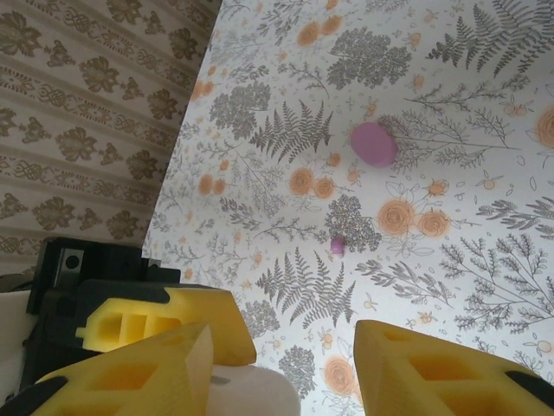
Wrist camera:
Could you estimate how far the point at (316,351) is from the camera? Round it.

0.41 m

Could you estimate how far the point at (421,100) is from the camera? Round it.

0.39 m

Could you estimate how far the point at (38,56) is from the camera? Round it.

0.57 m

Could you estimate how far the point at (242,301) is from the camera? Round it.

0.51 m

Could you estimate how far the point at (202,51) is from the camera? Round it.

0.78 m

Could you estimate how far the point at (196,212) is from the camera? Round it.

0.62 m

